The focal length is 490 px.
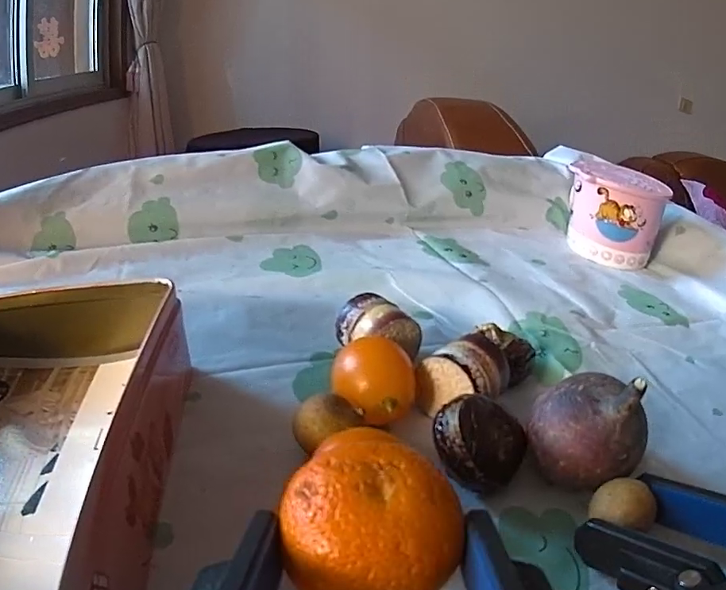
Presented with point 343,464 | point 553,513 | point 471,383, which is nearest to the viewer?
point 343,464

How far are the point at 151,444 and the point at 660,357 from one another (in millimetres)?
287

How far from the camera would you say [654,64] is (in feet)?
6.983

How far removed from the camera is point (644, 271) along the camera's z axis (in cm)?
41.0

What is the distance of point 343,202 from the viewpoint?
16.34 inches

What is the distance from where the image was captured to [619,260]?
1.323ft

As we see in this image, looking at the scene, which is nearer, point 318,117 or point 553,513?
point 553,513

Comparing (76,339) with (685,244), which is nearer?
(76,339)

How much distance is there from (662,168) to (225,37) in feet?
7.495

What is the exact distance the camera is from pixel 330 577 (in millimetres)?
89

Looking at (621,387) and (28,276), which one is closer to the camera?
(621,387)

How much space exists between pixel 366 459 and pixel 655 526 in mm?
121

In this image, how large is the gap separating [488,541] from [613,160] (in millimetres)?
2798

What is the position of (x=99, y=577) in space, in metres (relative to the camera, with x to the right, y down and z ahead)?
(-0.067, 0.066, 0.093)

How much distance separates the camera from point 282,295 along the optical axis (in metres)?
0.292

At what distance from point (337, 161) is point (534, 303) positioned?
23.5cm

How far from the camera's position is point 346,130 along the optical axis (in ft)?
7.909

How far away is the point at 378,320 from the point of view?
224mm

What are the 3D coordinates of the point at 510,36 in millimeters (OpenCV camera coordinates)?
(719, -1360, 2155)

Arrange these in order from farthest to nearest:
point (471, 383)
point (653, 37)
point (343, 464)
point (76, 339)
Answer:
point (653, 37) > point (76, 339) > point (471, 383) > point (343, 464)

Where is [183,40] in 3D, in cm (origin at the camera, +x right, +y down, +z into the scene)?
(-91.4, -137.8, 217.8)

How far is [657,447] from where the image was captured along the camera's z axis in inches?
7.47

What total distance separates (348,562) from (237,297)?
0.218 metres
